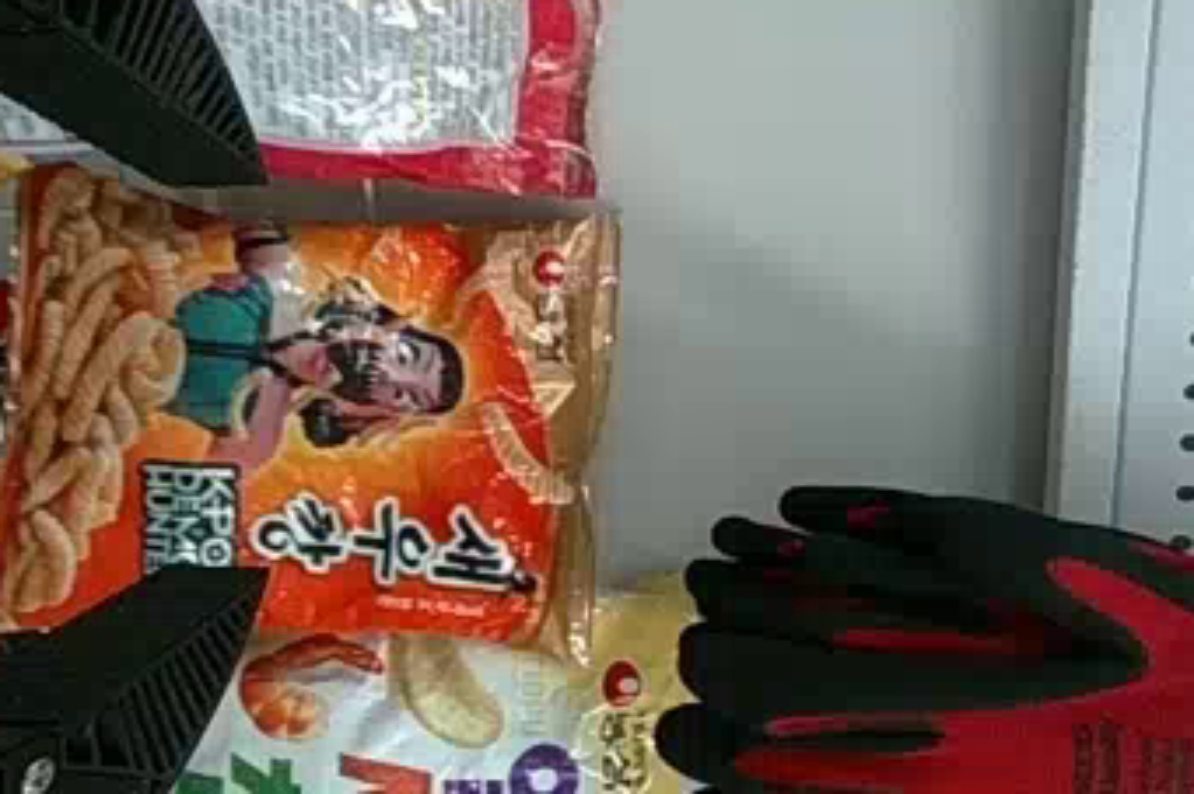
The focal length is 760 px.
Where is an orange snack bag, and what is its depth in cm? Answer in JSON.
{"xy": [309, 393], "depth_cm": 26.1}
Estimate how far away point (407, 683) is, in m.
0.29
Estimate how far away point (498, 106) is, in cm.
26.1
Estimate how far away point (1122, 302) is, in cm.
22.5
